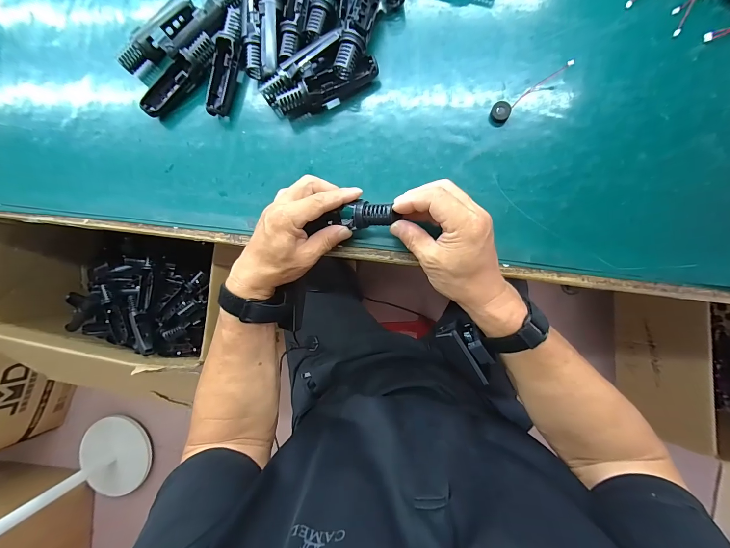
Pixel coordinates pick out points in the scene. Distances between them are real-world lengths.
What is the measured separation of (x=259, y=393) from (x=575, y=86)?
1.595 ft

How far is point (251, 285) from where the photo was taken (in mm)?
315

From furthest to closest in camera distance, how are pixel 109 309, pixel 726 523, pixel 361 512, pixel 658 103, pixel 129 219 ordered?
pixel 726 523
pixel 109 309
pixel 129 219
pixel 658 103
pixel 361 512

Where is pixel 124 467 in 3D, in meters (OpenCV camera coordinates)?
(-0.942, 0.759, 1.222)

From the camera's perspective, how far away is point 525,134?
1.150 ft

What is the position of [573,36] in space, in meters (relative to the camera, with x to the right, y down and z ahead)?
(0.231, -0.263, 0.345)

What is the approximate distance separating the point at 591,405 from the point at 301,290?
1.044 feet

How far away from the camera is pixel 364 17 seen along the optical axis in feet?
1.194

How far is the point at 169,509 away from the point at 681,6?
0.691m

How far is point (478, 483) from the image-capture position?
0.246 meters

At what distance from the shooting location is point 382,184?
36.9cm

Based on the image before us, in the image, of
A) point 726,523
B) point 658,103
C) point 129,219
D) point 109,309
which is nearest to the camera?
point 658,103

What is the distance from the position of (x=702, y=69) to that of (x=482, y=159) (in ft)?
0.773

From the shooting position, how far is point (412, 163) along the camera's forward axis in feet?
1.194

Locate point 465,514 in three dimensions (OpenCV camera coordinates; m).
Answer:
(0.071, 0.169, 0.219)

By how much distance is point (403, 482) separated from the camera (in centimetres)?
24.6

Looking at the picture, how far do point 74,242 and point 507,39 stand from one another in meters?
1.007

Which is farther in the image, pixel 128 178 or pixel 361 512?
pixel 128 178

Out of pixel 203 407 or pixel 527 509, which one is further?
pixel 203 407

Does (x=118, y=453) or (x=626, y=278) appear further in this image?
(x=118, y=453)

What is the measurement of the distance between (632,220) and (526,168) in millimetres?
124

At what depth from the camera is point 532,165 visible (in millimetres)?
347

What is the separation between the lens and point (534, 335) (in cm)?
28.7
